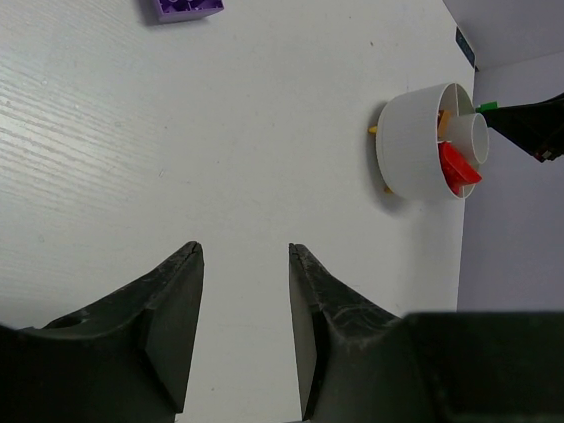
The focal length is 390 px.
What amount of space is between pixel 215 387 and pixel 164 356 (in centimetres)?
28.2

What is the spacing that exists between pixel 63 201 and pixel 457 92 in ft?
1.547

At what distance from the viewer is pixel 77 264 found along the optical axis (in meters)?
0.258

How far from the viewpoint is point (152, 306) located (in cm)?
8.4

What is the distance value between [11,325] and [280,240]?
0.792 feet

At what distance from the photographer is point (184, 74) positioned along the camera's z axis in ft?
1.052

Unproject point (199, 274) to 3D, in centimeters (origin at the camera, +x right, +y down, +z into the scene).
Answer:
(-3.0, 2.3, 14.0)

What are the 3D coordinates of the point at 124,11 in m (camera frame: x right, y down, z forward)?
(-0.117, -0.149, 0.282)

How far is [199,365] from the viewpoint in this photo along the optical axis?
33.0 cm

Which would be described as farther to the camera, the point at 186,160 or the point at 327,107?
the point at 327,107

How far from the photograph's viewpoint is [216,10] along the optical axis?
31.9 cm

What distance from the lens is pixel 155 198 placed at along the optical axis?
30.1cm

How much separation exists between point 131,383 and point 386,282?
52.5 centimetres

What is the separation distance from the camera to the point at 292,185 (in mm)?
416

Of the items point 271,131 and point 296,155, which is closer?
point 271,131

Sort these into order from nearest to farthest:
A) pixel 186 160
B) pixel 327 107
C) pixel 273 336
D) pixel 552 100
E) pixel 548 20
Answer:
pixel 186 160 → pixel 273 336 → pixel 327 107 → pixel 552 100 → pixel 548 20

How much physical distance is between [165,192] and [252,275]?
0.395 feet

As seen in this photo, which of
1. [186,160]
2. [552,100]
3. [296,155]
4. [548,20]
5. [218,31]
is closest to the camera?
[186,160]

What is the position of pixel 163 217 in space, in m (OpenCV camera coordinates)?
(-0.094, 0.005, 0.305)

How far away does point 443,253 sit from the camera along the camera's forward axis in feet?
2.315

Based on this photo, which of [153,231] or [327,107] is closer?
[153,231]

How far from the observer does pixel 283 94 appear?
1.340ft

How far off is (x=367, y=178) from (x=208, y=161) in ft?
0.844
